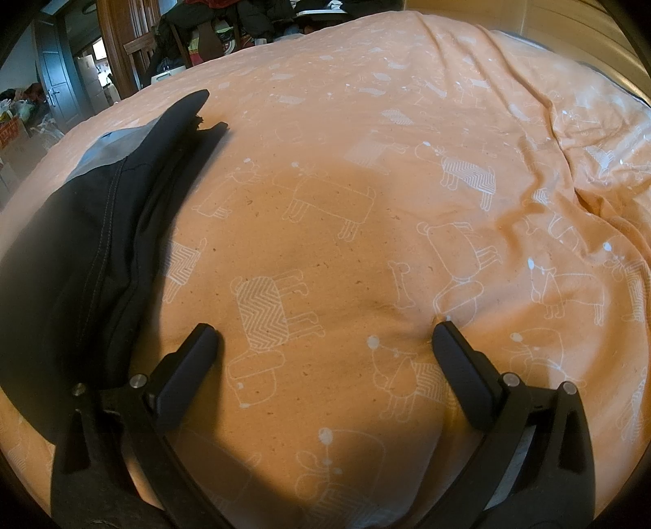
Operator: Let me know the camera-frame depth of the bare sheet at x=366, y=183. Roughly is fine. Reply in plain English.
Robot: The distance between the lens and the bare sheet at x=366, y=183 is 14 centimeters.
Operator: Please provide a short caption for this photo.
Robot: Gripper above a patterned bed sheet
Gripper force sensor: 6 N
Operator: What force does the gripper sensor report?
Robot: The gripper force sensor reports 6 N.
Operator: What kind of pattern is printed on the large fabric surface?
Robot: The fabric is printed with pale outlines of cartoon-like animals, some of them filled with stripes or zigzags.
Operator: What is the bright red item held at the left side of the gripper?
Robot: The item there is black, not red.
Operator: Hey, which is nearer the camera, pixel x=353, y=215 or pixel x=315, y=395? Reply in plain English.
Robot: Of pixel x=315, y=395 and pixel x=353, y=215, the one nearer the lens is pixel x=315, y=395.
